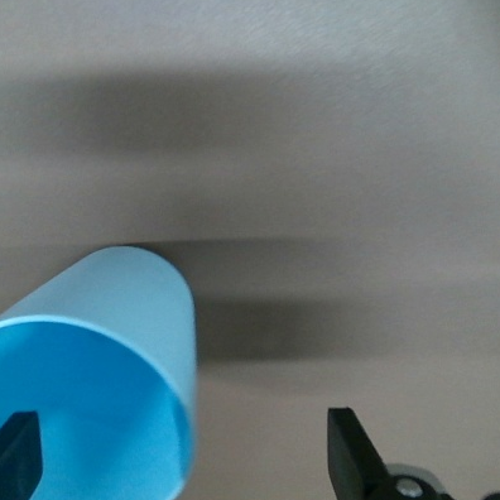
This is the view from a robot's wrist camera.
[request] Quick sanity check: is the blue cup located at (92, 352) closer than 0.2 m to the end effector tips?
A) No
B) Yes
[reply] B
